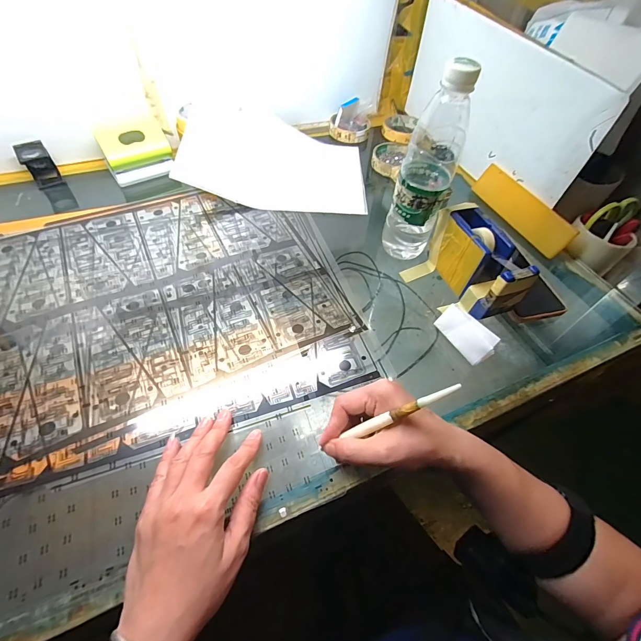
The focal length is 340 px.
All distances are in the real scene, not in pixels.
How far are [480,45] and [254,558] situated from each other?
2.816ft

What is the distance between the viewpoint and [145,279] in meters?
0.432

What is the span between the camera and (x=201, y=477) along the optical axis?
272mm

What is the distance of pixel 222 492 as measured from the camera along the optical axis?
0.259 m

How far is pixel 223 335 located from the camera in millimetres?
387

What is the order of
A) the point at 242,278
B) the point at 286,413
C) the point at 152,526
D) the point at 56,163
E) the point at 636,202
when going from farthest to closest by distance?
1. the point at 56,163
2. the point at 636,202
3. the point at 242,278
4. the point at 286,413
5. the point at 152,526

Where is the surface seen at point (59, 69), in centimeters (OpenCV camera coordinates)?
(-40.4, -38.9, 51.9)

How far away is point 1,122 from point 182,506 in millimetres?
637

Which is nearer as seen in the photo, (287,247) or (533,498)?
(533,498)

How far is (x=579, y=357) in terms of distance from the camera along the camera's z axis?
41.0 centimetres

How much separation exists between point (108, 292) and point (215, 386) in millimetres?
198

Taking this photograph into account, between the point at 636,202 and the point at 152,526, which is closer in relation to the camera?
the point at 152,526

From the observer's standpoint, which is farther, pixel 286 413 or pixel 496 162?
pixel 496 162

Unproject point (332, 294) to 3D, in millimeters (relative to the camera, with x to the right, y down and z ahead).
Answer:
(16, -34, 435)

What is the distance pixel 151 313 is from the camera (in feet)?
1.315

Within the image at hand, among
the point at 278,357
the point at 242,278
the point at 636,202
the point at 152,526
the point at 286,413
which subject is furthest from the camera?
the point at 636,202

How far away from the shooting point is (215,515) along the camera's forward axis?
247 millimetres

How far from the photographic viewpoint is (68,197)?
0.592 meters

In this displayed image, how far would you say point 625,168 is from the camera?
1.654 feet

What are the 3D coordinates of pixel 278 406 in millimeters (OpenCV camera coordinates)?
(-43, 88, 342)

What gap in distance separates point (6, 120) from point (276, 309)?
525 millimetres

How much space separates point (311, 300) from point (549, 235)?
378 millimetres

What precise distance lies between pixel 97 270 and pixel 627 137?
77.1cm
